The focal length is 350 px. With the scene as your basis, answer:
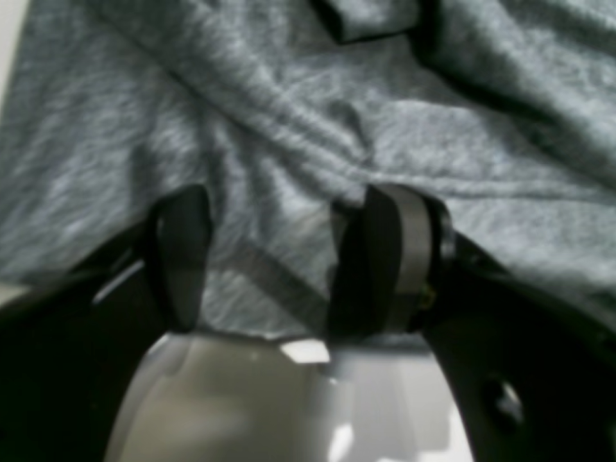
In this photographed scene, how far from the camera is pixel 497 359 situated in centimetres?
6.7

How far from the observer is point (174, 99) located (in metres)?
0.118

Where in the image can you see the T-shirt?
(295,129)

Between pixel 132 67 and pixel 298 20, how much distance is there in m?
0.061

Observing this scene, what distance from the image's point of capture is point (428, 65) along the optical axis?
0.129 meters

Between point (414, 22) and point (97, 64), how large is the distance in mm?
112

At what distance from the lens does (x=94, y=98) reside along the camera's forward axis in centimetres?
11.6

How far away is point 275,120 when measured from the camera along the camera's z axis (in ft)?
0.365

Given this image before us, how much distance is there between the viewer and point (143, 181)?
114 mm

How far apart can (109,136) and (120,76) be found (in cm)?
2.2

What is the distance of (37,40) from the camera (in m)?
0.113

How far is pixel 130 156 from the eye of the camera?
0.114m

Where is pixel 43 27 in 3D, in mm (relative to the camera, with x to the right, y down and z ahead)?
(-89, -69, 114)

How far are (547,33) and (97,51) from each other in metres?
0.159

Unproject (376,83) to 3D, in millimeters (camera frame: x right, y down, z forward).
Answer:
(25, -54, 128)
